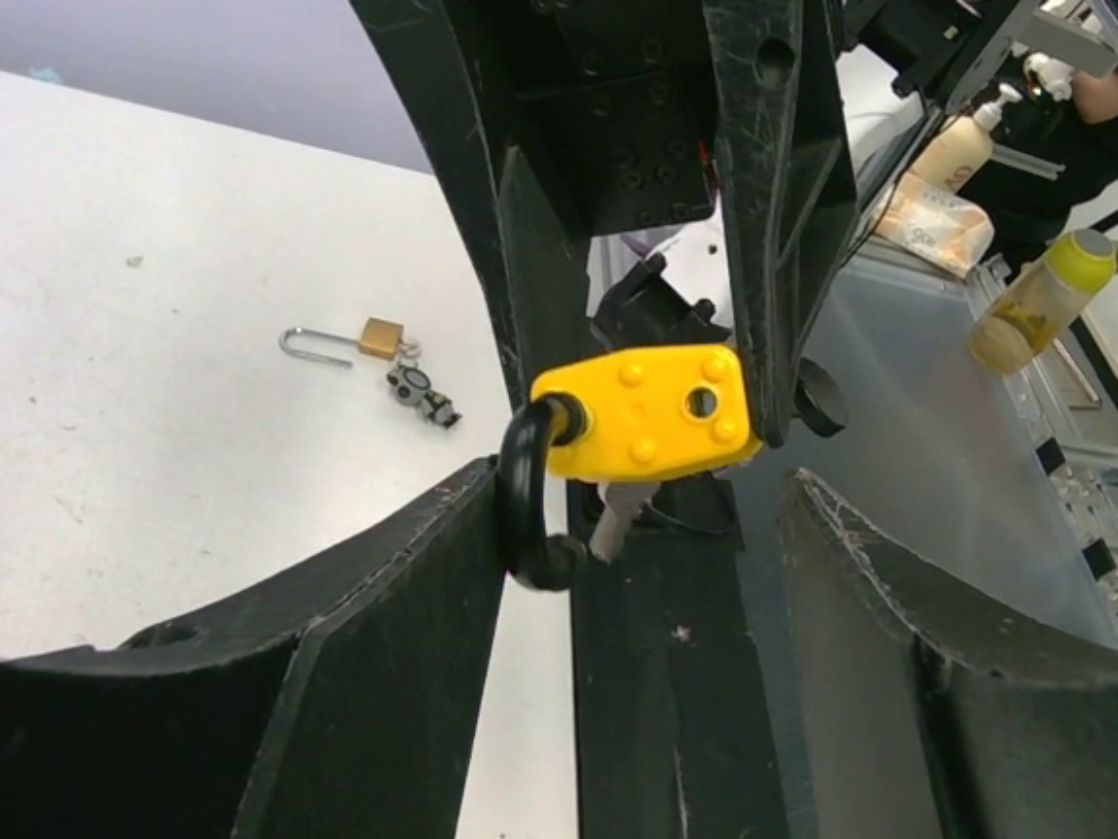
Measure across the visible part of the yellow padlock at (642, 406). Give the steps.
Physical size ≈ 2.7 cm
Edge pixels: (630, 350), (659, 479)
Size in the image = √((659 - 630)² + (479 - 350)²) = 132 px
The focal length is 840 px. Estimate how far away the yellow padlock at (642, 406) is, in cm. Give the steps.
Distance from the camera = focal length × physical size / size in the image = 840 × 2.7 / 132 = 17.2 cm
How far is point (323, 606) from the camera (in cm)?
8.2
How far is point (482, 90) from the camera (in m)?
0.191
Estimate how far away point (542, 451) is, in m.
0.148
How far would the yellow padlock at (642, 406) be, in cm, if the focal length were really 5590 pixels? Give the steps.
Distance from the camera = focal length × physical size / size in the image = 5590 × 2.7 / 132 = 114.3 cm
